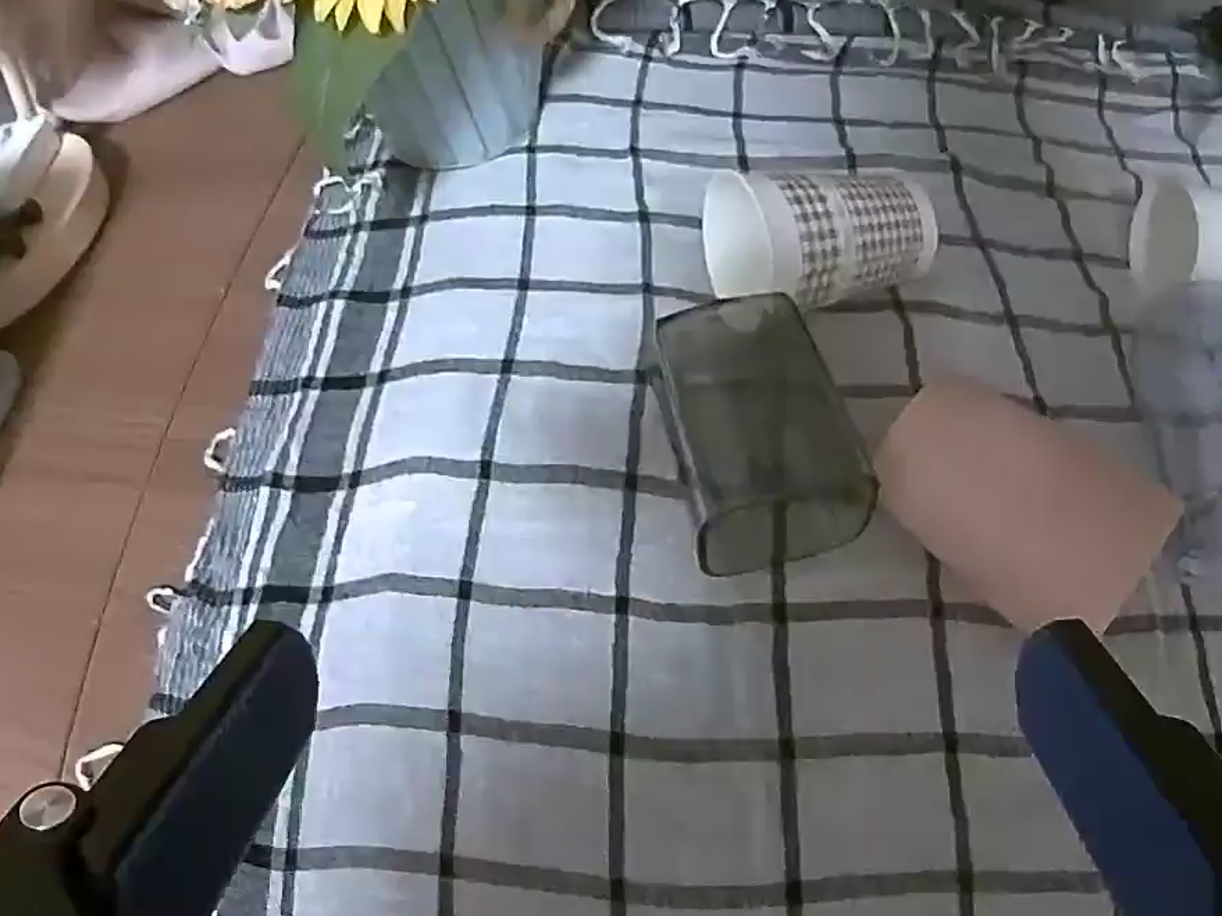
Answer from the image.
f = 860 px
- width across the houndstooth paper cup located at [802, 235]: 2 inches
- the white cup located at [1189, 235] camera distance: 14 inches
- length (the houndstooth paper cup located at [802, 235]): 4 inches
- nearer item, the cloth located at [633, 862] vs the houndstooth paper cup located at [802, 235]: the cloth
